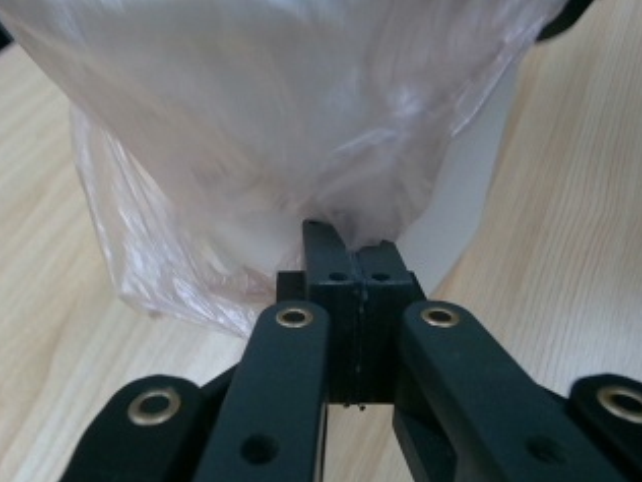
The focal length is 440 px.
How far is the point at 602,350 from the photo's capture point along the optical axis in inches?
6.82

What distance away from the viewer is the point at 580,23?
30.5 centimetres

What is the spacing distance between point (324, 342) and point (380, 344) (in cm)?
2.1

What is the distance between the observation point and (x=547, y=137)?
246 mm

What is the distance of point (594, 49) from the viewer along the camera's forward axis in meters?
0.29

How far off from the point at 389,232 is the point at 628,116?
19.2 cm

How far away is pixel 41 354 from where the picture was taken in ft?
0.71

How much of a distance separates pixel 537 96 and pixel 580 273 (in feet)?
0.41

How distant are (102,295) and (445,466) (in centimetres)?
21.3

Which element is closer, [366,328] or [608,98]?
[366,328]

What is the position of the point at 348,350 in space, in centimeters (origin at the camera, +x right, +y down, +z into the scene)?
(0.5, 2.2, 8.9)

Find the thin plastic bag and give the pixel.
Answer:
[281, 129]

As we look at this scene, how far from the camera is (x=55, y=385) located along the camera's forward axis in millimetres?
203

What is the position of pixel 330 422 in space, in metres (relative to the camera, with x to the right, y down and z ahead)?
(0.004, 0.071, 0.174)

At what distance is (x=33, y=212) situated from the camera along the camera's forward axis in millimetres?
284

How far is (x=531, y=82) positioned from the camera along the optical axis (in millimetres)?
277

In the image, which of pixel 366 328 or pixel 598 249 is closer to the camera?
pixel 366 328

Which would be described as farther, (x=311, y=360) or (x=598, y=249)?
(x=598, y=249)
